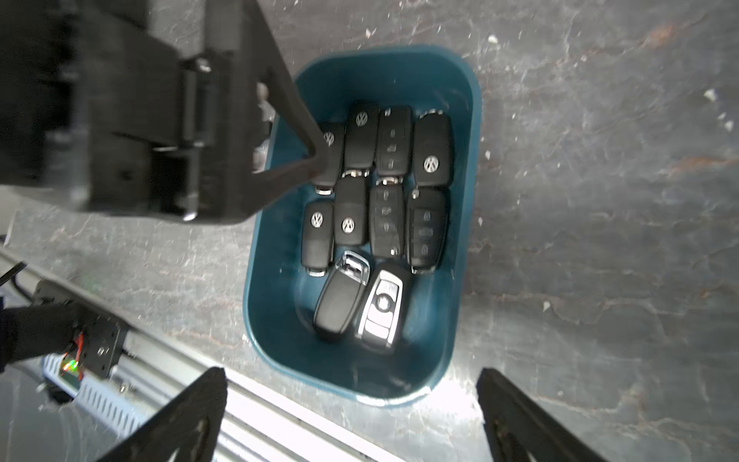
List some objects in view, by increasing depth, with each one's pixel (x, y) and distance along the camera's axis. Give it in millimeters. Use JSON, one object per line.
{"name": "black car key fob", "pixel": [427, 209], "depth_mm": 221}
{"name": "black car key fob", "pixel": [379, 327], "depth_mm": 225}
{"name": "black car key fob", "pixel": [432, 159], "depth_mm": 227}
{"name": "black car key fob", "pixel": [387, 210], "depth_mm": 234}
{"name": "black car key fob", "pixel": [392, 155], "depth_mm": 240}
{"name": "black car key fob", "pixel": [343, 293], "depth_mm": 242}
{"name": "black car key fob", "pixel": [350, 221], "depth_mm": 244}
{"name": "blue plastic bin", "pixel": [280, 298], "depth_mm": 247}
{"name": "black car key fob", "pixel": [317, 246], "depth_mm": 251}
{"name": "black car key fob", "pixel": [361, 133], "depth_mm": 252}

